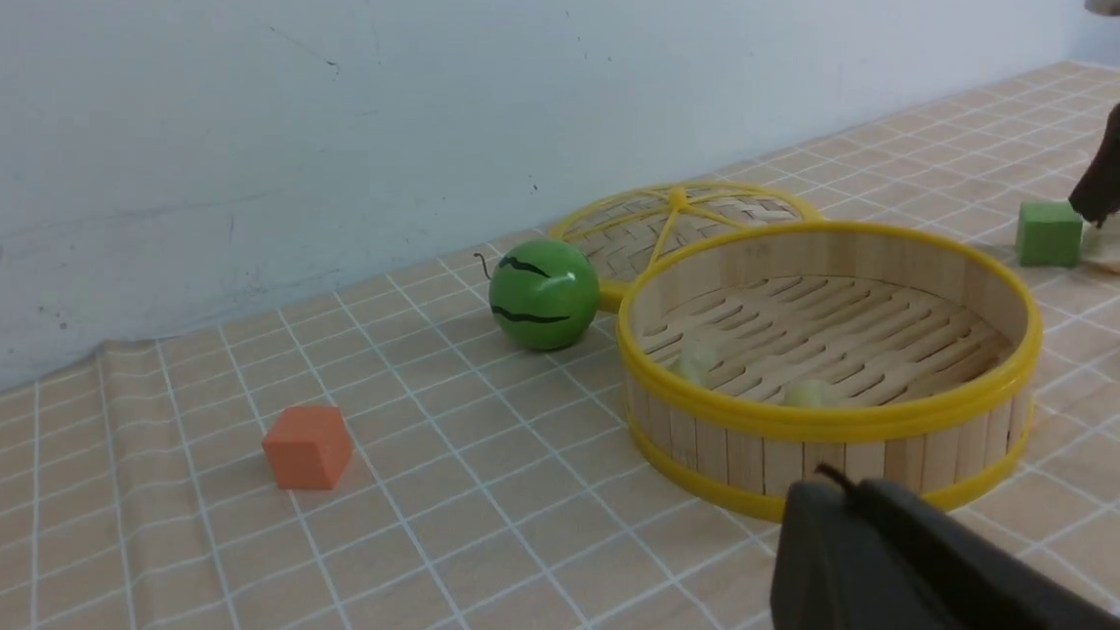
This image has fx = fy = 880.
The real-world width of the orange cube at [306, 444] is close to 5.4 centimetres.
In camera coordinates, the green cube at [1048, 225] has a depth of 60.2 centimetres.
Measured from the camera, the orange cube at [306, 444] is 49.9 centimetres away.
